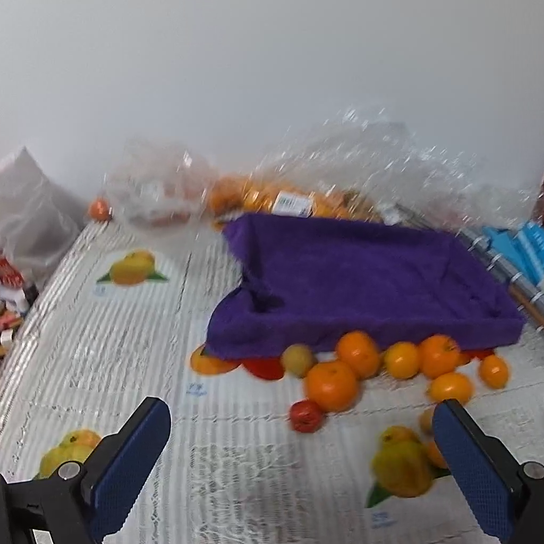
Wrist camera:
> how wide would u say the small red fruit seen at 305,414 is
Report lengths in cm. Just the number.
2.6
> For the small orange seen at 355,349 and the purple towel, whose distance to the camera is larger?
purple towel
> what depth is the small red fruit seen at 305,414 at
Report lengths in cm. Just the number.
22.7
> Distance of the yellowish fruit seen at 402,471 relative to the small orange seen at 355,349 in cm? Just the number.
10.6
